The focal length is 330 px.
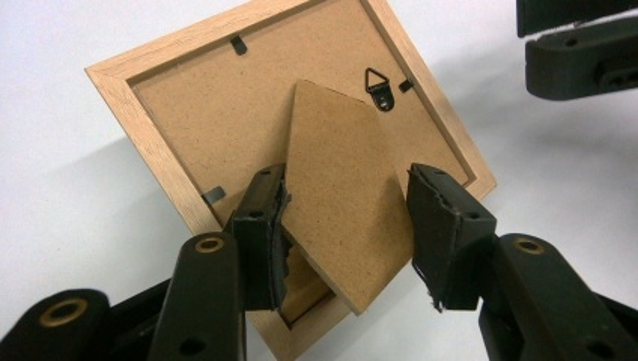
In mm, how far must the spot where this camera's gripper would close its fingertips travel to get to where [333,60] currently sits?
59

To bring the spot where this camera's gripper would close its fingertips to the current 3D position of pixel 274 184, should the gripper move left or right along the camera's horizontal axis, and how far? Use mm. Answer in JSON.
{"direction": "left", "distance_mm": 21}

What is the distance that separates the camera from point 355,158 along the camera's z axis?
9.7 cm

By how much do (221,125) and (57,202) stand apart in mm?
110

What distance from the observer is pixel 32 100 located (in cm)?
18.3

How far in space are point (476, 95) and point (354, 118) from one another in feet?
0.44

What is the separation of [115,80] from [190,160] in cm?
3.3

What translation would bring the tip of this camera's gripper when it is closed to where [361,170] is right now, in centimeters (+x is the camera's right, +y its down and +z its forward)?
(0.3, -1.0, -2.0)

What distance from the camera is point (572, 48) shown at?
0.315ft

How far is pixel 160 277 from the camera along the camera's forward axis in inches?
5.75

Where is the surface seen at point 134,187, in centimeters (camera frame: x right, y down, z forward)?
(-9.3, 0.3, 16.4)

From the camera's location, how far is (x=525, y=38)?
233 millimetres

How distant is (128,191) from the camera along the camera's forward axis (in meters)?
0.16

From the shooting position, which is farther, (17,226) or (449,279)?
(17,226)

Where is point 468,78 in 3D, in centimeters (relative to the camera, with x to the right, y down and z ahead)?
(9.8, -6.7, 21.3)

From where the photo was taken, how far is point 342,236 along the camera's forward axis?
0.08 meters

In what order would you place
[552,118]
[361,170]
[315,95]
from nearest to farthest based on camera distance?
[361,170] < [315,95] < [552,118]

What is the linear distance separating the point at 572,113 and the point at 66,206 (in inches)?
11.54

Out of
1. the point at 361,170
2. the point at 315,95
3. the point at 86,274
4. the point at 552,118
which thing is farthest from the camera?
the point at 552,118

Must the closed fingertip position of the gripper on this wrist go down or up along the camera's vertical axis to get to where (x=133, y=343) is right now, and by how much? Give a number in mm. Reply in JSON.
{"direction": "down", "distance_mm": 19}

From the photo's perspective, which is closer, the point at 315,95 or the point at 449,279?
the point at 449,279

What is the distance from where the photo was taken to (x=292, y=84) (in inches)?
4.81

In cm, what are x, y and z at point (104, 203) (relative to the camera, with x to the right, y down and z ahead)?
(-10.5, 1.1, 15.9)

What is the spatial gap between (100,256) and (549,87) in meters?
0.19

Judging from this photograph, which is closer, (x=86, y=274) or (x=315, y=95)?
(x=315, y=95)

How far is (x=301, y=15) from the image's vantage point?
0.13m

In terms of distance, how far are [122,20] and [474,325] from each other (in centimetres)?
27.3
